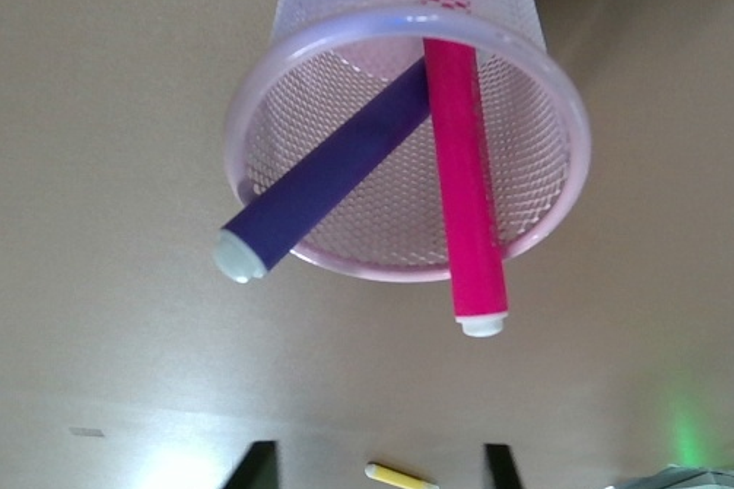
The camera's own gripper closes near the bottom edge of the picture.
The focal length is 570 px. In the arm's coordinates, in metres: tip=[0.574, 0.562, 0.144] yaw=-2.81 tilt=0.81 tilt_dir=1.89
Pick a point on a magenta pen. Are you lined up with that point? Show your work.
Magenta pen: at (463, 191)
Going straight down, the gripper lands at: (397, 134)
Gap right in the image ~ 0.021 m
Gap up in the image ~ 0.062 m, after correcting for the viewing angle (in raw pixels, the point is below the landing spot)
Image right, in the arm's axes = (cos(yaw), sin(yaw)) = (cos(-2.81), sin(-2.81)) = (-0.946, -0.326)
Image up, in the arm's axes = (-sin(yaw), cos(yaw)) = (0.326, -0.946)
Move = gap right * image right + gap up * image up = 0.021 * (-0.946, -0.326) + 0.062 * (0.326, -0.946) = (0.000, -0.065) m
New position = tip + move = (0.574, 0.562) + (0.000, -0.065) = (0.574, 0.497) m
Length of the move = sqrt(0.000**2 + (-0.065)**2) = 0.065 m
Lined up (within 0.02 m)? 0.065 >= 0.02, so no
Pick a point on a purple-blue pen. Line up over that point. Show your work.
Purple-blue pen: at (330, 181)
Going straight down, the gripper lands at: (397, 134)
Gap right in the image ~ -0.012 m
Gap up in the image ~ 0.067 m, after correcting for the viewing angle (in raw pixels, the point is below the landing spot)
Image right, in the arm's axes = (cos(yaw), sin(yaw)) = (cos(-2.81), sin(-2.81)) = (-0.946, -0.326)
Image up, in the arm's axes = (-sin(yaw), cos(yaw)) = (0.326, -0.946)
Move = gap right * image right + gap up * image up = -0.012 * (-0.946, -0.326) + 0.067 * (0.326, -0.946) = (0.033, -0.059) m
New position = tip + move = (0.574, 0.562) + (0.033, -0.059) = (0.607, 0.503) m
Length of the move = sqrt(0.033**2 + (-0.059)**2) = 0.068 m
Lined up before moving (within 0.02 m)? 0.068 >= 0.02, so no
